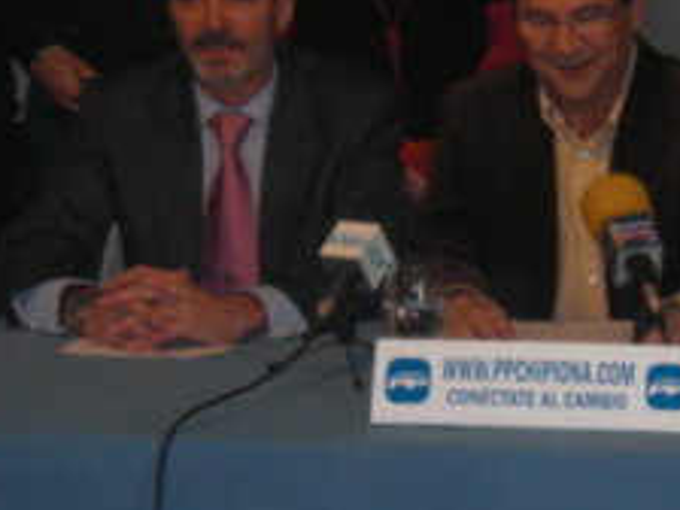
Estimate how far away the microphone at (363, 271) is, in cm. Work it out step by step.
Edge pixels: (338, 221), (338, 313)
Actual span parallel to the image plane ≈ 11.5 cm
Span in the image = 313 - 221 = 92 px
Focal length ≈ 3050 px
Distance from the camera = focal length × actual span / span in the image = 3050 × 11.5 / 92 = 381.2 cm
